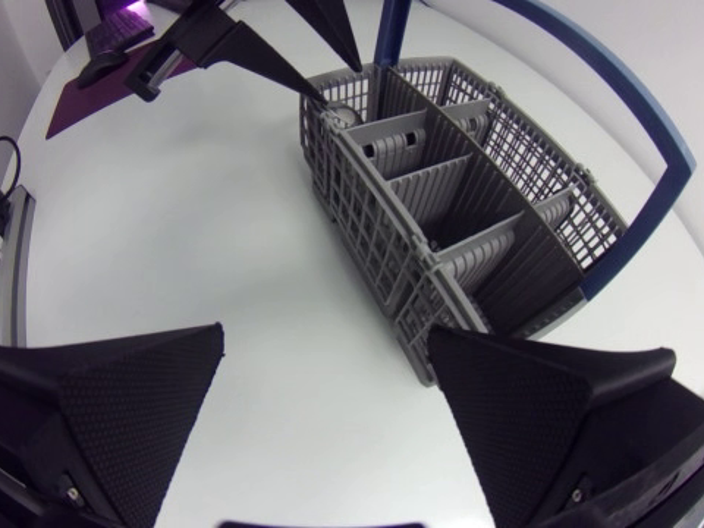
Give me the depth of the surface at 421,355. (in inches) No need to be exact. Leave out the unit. 8
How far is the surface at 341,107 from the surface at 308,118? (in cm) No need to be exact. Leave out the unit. 3
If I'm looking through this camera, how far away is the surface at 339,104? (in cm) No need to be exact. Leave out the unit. 21
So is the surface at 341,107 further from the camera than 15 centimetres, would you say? Yes
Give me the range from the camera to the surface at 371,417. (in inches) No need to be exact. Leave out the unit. 9
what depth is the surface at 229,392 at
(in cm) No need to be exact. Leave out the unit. 22
